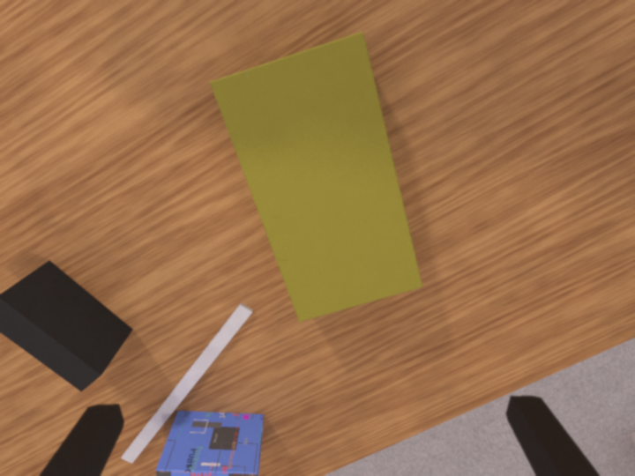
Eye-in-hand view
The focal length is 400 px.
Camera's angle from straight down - 21°
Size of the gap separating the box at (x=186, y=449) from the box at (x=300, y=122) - 14.0cm
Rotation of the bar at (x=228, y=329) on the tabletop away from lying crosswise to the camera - 53°
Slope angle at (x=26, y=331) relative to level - 0°
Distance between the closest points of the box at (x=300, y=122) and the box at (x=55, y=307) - 15.5cm
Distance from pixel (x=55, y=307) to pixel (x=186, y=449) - 16.9cm
